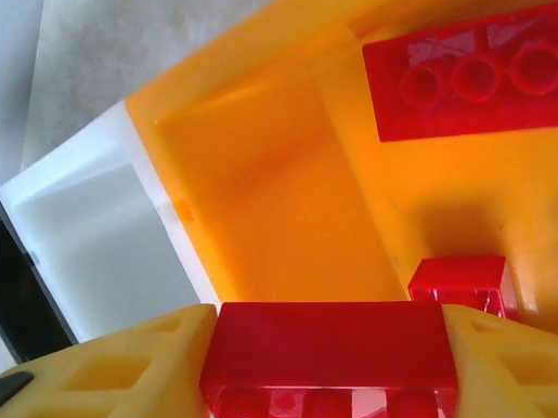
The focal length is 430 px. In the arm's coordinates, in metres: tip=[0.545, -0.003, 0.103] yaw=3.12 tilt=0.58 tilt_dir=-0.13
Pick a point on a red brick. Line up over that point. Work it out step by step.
Red brick: at (333, 350)
Spot straight below the gripper: (324, 326)
Error right in the picture ≈ 0.008 m
Error up in the picture ≈ 0.006 m, after correcting for the viewing angle (in raw pixels, the point is below the landing spot)
Picture right, in the arm's axes = (cos(yaw), sin(yaw)) = (cos(3.12), sin(3.12)) = (-1.000, 0.022)
Picture up, in the arm's axes = (-sin(yaw), cos(yaw)) = (-0.022, -1.000)
Move = error right * picture right + error up * picture up = 0.008 * (-1.000, 0.022) + 0.006 * (-0.022, -1.000) = (-0.008, -0.006) m
New position = tip + move = (0.545, -0.003) + (-0.008, -0.006) = (0.537, -0.009) m
Length of the move = sqrt((-0.008)^2 + (-0.006)^2) = 0.010 m
Lined up already (within 0.02 m)? 0.010 < 0.02, so yes
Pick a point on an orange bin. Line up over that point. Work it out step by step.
Orange bin: at (269, 206)
Spot straight below the gripper: (324, 326)
Error right in the picture ≈ -0.037 m
Error up in the picture ≈ 0.007 m
Picture right, in the arm's axes = (cos(yaw), sin(yaw)) = (cos(3.12), sin(3.12)) = (-1.000, 0.022)
Picture up, in the arm's axes = (-sin(yaw), cos(yaw)) = (-0.022, -1.000)
Move = error right * picture right + error up * picture up = -0.037 * (-1.000, 0.022) + 0.007 * (-0.022, -1.000) = (0.037, -0.008) m
New position = tip + move = (0.545, -0.003) + (0.037, -0.008) = (0.582, -0.011) m
Length of the move = sqrt(0.037^2 + (-0.008)^2) = 0.038 m
Lined up already (within 0.02 m)? 0.038 >= 0.02, so no
